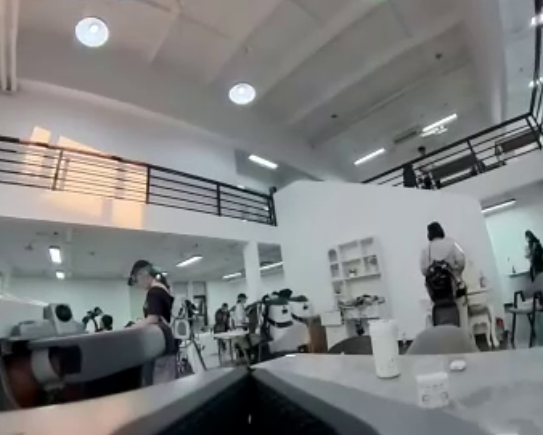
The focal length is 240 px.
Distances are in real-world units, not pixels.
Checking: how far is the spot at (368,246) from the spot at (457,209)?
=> 1.4 m
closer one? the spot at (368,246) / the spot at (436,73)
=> The spot at (368,246)
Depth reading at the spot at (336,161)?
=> 8.9 m
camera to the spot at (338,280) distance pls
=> 4.1 m
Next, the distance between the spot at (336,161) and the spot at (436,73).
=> 4.4 m
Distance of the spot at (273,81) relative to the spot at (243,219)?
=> 3.5 m
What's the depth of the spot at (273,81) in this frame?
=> 5.7 m
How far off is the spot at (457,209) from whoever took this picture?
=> 3.1 m
